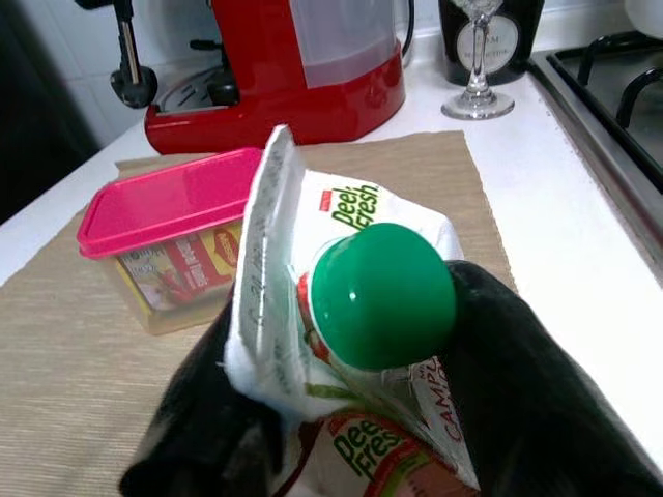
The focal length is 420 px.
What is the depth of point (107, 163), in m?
0.451
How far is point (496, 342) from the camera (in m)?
0.064
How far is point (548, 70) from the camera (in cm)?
40.7
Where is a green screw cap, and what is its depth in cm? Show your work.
Pixel: (383, 295)
Opposite edges: (351, 236), (414, 363)
Apparent size = √((414 - 351)² + (363 - 236)²) = 142 px
Physical size ≈ 2.5 cm
Distance from the camera = focal length × physical size / apparent size = 420 × 2.5 / 142 = 7.4 cm
